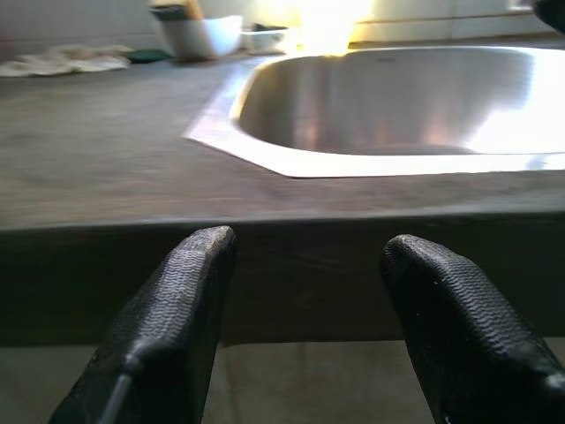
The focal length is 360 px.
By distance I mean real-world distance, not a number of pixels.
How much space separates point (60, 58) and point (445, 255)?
70.6 cm

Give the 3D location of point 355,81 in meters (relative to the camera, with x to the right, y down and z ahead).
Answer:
(0.118, -0.218, 0.598)

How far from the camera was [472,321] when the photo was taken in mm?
62

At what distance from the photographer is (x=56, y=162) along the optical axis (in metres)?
0.217

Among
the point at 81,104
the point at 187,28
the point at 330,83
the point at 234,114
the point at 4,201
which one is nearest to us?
the point at 4,201

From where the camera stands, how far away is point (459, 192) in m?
0.152

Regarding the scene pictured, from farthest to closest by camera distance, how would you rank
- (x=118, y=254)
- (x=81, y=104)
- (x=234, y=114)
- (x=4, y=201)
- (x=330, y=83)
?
(x=330, y=83), (x=81, y=104), (x=234, y=114), (x=4, y=201), (x=118, y=254)

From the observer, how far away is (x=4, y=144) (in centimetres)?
25.7

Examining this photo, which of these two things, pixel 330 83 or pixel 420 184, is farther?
pixel 330 83

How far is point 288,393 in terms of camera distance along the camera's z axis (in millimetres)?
221

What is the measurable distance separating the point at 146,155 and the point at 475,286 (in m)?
0.200

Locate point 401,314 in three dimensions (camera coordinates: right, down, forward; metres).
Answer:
(0.030, 0.026, 0.091)

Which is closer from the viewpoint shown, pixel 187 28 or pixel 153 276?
pixel 153 276

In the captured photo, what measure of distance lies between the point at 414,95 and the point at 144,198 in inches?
21.84

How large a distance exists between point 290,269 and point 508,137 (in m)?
0.551

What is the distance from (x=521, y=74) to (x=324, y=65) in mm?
293

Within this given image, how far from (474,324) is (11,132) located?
13.61 inches

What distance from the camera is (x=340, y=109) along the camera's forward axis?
61.1cm

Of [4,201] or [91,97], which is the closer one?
[4,201]

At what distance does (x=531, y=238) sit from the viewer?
0.137m

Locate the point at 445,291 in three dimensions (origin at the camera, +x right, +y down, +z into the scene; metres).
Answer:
(0.031, 0.015, 0.069)

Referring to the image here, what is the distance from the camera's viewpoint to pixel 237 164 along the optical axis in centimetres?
19.6

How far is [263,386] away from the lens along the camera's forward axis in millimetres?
216
